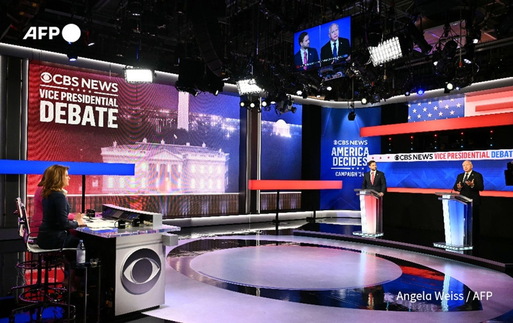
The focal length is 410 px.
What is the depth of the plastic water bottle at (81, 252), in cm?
329.3
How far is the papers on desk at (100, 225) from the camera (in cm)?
396.1
